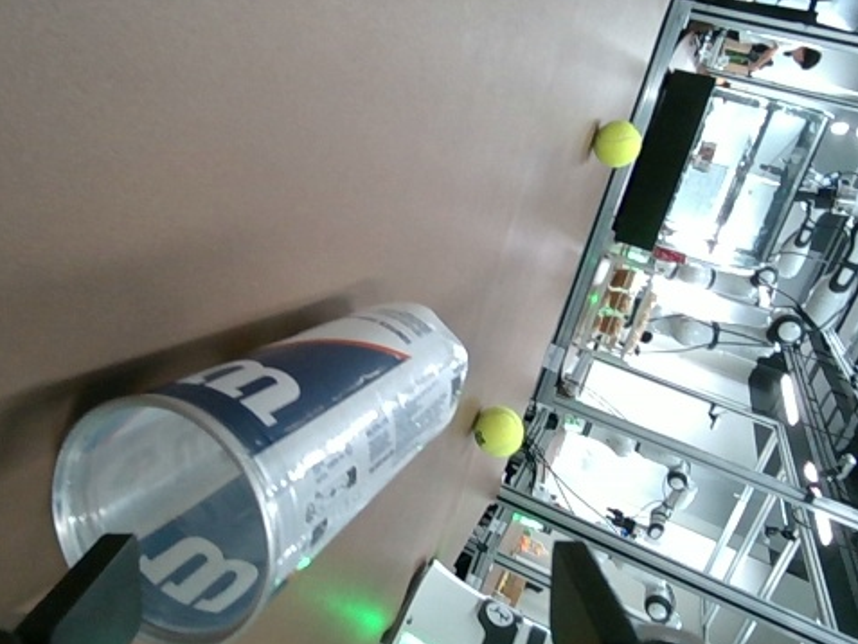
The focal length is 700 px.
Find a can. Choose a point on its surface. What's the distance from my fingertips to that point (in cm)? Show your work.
Where the fingertips would meet: at (346, 578), depth ≈ 16.4 cm
Can: at (146, 477), depth ≈ 22.2 cm
Forward = object depth - fingertip depth = 22.2 - 16.4 = 5.8 cm
Right of the fingertips ≈ -6.7 cm
Down from the fingertips ≈ -1.1 cm
Total distance = sqrt(forward^2 + right^2 + down^2) = sqrt(5.8^2 + (-6.7)^2 + (-1.1)^2) = 8.9 cm
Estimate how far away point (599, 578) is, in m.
0.131
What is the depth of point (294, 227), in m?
0.287
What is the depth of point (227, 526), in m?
0.219
